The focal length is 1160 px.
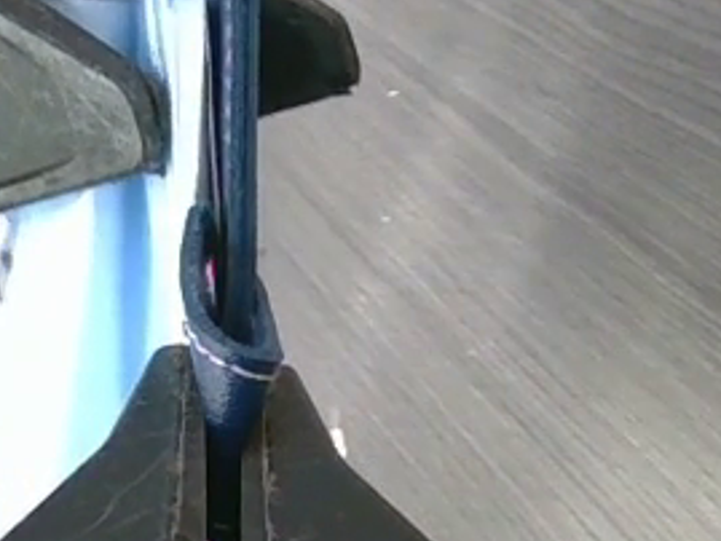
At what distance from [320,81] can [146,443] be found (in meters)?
0.10

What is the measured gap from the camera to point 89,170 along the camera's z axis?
0.16 meters

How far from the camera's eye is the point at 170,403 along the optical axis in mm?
120

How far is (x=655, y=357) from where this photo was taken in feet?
1.00

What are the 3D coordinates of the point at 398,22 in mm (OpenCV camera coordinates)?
(13, -89, 418)

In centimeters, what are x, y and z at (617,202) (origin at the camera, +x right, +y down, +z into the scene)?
(6.9, -1.9, 32.3)

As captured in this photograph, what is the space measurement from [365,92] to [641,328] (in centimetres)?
16.2

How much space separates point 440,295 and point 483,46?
0.267ft

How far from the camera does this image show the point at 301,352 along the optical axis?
447 millimetres

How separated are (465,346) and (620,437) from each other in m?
0.07

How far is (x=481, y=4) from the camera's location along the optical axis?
1.249ft

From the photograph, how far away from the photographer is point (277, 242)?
0.47 meters

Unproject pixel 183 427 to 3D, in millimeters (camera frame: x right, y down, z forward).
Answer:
(-17, 15, 112)

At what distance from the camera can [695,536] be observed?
289 mm

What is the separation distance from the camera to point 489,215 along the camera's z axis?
36.6 cm

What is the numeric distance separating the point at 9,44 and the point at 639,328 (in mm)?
199

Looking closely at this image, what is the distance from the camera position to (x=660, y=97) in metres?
0.31

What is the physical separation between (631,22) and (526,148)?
5.0cm
